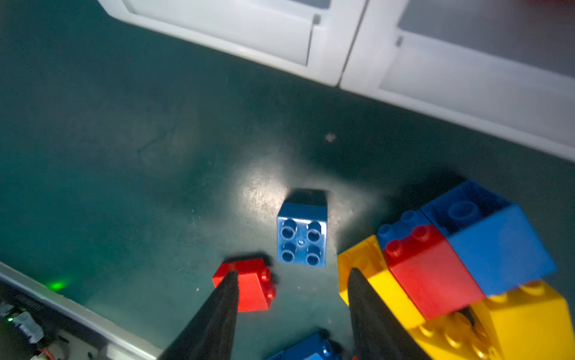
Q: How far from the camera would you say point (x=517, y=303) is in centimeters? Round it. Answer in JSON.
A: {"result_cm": 11}
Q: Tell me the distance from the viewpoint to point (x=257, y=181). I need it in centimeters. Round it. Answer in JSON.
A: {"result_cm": 14}
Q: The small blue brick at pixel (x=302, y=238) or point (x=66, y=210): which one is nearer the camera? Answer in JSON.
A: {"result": "small blue brick at pixel (x=302, y=238)"}
